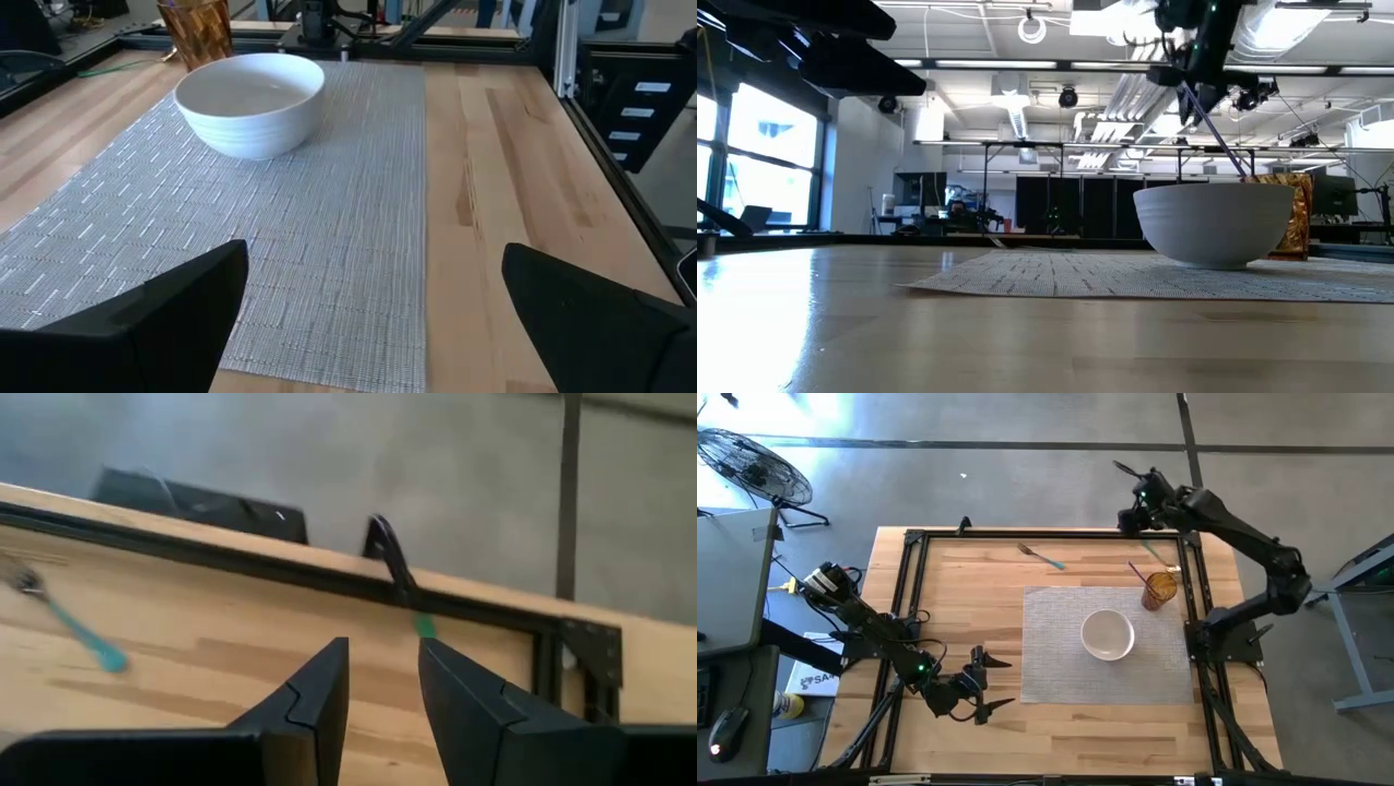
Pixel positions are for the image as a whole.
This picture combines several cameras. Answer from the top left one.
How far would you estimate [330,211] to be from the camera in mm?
333

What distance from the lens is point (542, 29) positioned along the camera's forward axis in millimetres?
546

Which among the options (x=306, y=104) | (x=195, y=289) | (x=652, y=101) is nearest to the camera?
(x=195, y=289)

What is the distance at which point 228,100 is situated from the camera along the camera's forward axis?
41.8 centimetres

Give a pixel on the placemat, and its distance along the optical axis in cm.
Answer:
(272, 251), 29.8 cm

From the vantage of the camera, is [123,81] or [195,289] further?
[123,81]

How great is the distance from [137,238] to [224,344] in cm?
27.1

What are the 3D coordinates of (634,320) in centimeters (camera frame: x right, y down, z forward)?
(5.2, 2.2, 6.4)

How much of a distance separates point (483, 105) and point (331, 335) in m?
0.39

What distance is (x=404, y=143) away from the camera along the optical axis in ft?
1.37

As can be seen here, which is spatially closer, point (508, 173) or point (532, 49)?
point (508, 173)

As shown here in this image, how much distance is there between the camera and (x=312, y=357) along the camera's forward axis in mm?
230

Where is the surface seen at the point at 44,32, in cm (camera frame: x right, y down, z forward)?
(-274.2, -149.8, 312.1)

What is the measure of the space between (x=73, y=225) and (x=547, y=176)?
0.47m

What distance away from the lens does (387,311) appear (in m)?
0.25

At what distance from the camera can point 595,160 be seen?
1.275ft

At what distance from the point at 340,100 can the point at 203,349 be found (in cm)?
45.9

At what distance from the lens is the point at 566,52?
0.51 meters
